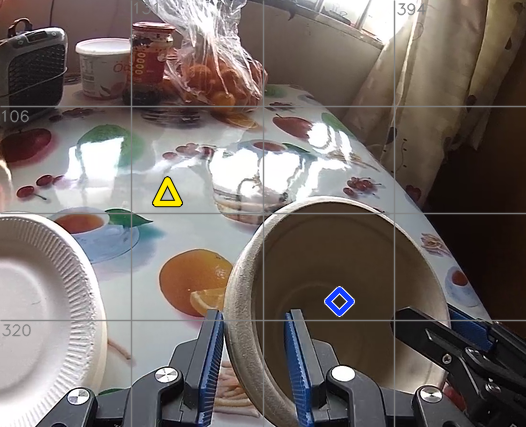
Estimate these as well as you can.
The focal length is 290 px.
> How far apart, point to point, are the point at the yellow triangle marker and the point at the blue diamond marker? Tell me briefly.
Looks like 20.3 cm.
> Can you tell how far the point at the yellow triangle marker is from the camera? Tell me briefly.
Its depth is about 29.2 cm.
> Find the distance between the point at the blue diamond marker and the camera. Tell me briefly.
It's about 17.7 cm away.
